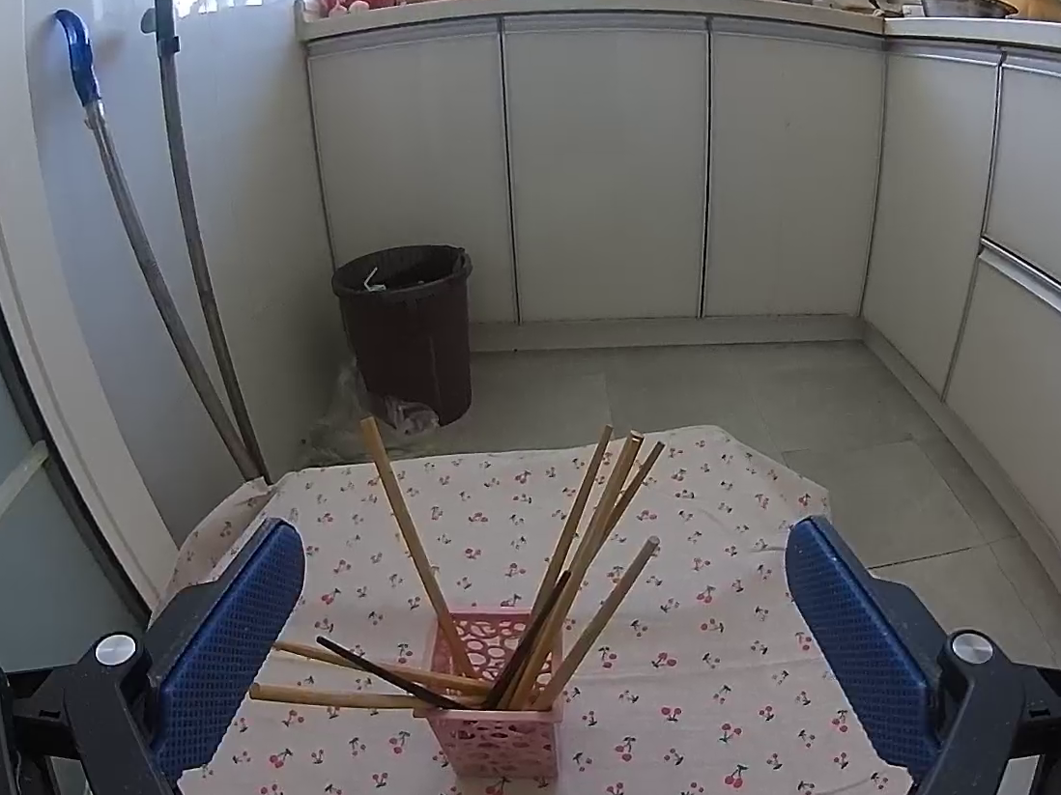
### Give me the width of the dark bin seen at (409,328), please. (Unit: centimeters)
23.1 centimeters.

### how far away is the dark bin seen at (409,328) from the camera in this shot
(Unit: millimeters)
1010 millimeters.

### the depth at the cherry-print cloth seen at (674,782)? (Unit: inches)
11.9 inches.

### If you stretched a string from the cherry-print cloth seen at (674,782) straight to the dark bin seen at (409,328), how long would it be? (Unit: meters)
0.841 meters.

